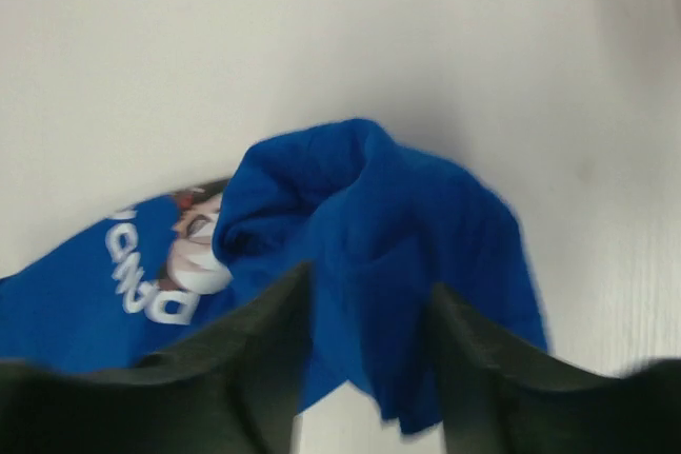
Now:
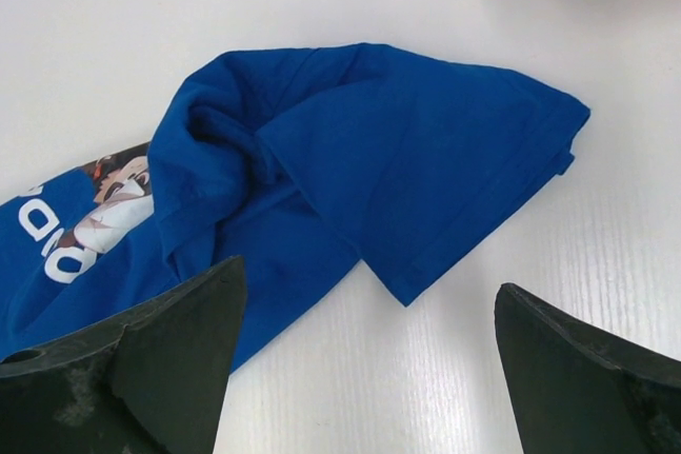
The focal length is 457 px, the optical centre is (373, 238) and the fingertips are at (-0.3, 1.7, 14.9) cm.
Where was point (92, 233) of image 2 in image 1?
[193, 277]
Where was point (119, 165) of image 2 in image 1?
[205, 198]
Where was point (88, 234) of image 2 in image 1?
[190, 278]
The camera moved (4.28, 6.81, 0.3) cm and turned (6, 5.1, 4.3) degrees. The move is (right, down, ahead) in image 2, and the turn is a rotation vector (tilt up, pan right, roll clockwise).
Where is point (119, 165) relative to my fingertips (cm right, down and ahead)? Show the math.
Same point in image 1: (205, 198)
Lens distortion: small
Corrected for the turn = (205, 198) rotated by (-6, -5.1, -4.3) degrees = (157, 260)
Parallax in y = 260 − 165 = 95 px
Pixels from centre = 260 − 238 = 22 px
Depth = (focal length × move down − pixels from centre × move ahead) / parallax = (457 × 6.81 − 22 × 0.3) / 95 = (3112.17 − 6.6) / 95 = 3105.57 / 95 = 32.7 cm
Right of the camera ≈ -18.4 cm
Down from the camera ≈ -5.2 cm
From the fingertips = (right, down, depth) − fingertips = (-18.4, -5.2, 32.7) − (-0.3, 1.7, 14.9) = (-18.1, -6.9, 17.8) cm
Is that point where the fingertips would close? no
